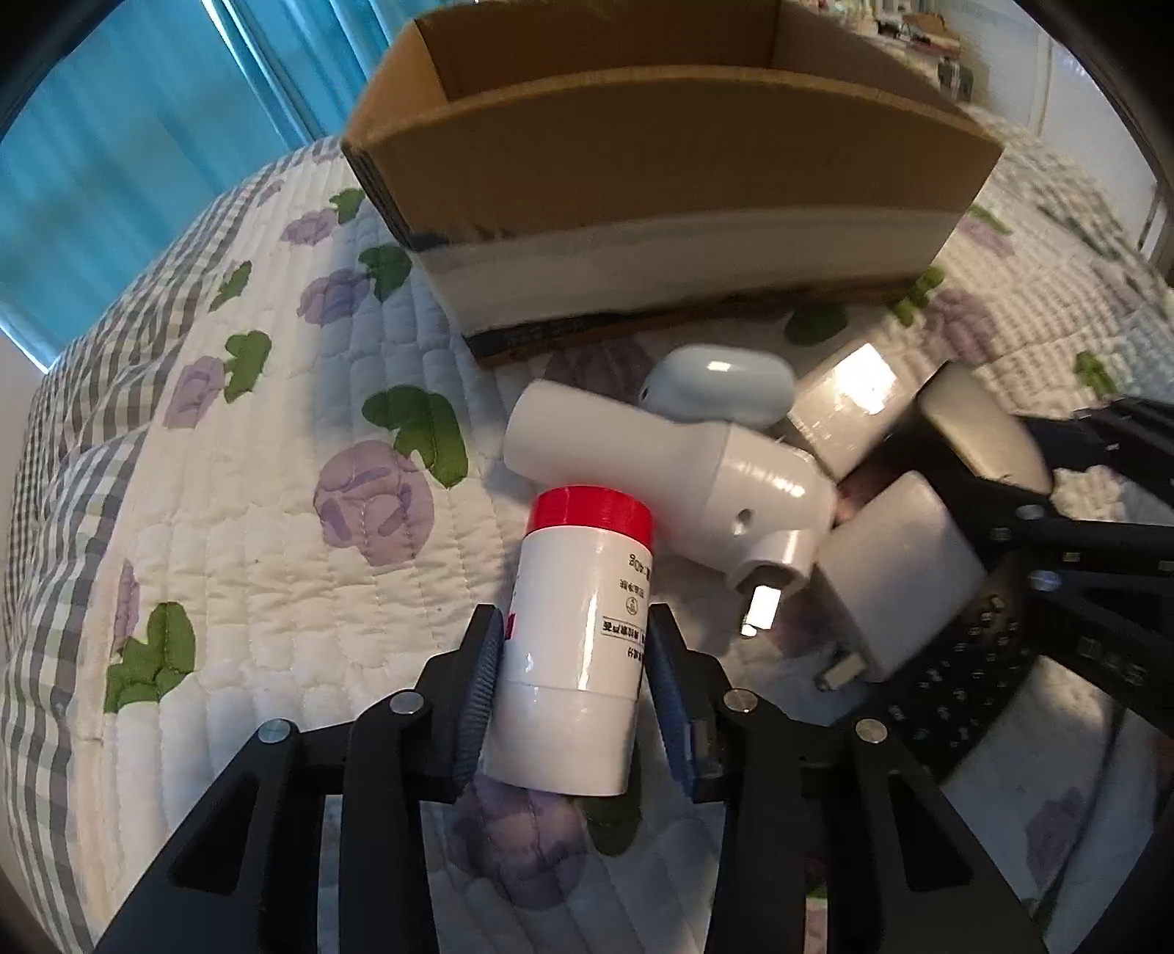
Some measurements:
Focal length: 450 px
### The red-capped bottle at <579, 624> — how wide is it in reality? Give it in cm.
Looks like 3.4 cm.

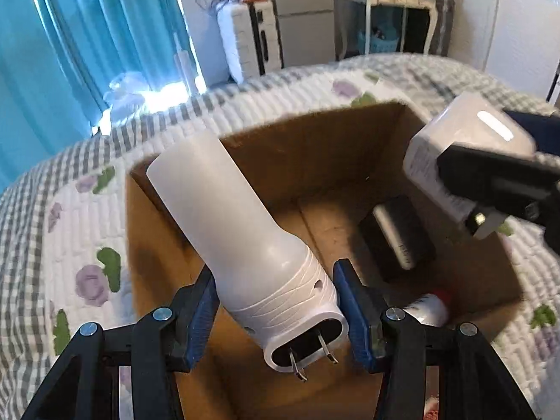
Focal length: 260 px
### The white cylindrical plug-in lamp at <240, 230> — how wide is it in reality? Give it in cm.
Looks like 3.1 cm.

